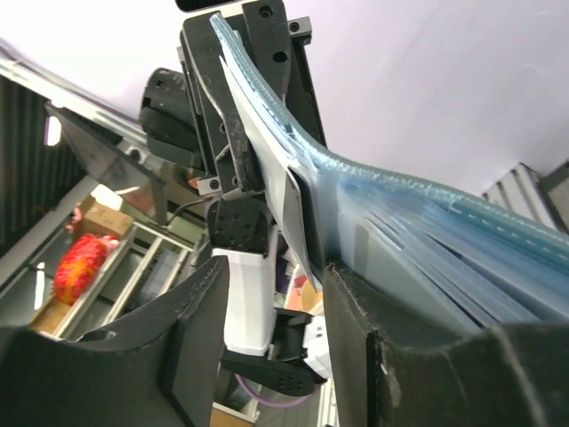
[request] Quick check: how far is the surface at [4, 209] from the surface at [28, 66]?
A. 331 centimetres B. 1444 centimetres C. 158 centimetres D. 691 centimetres
[reply] A
[request] Say the depth of the surface at [23, 213].
A. 1092 centimetres B. 629 centimetres C. 209 centimetres D. 363 centimetres
[reply] D
[request] What's the z-distance of the surface at [140, 300] from the camera?
A. 381 centimetres B. 166 centimetres C. 251 centimetres D. 109 centimetres
[reply] A
[request] Which sits closer to the camera, the surface at [83, 273] or the surface at [28, 66], in this frame?
A. the surface at [28, 66] B. the surface at [83, 273]
[reply] A
[request] How far does the surface at [4, 209] lie from the point of view of this shot?
A. 329 centimetres B. 224 centimetres
[reply] A
[request] Out of the surface at [328, 36] and the surface at [13, 284], which one is the farther away?
A. the surface at [13, 284] B. the surface at [328, 36]
[reply] A
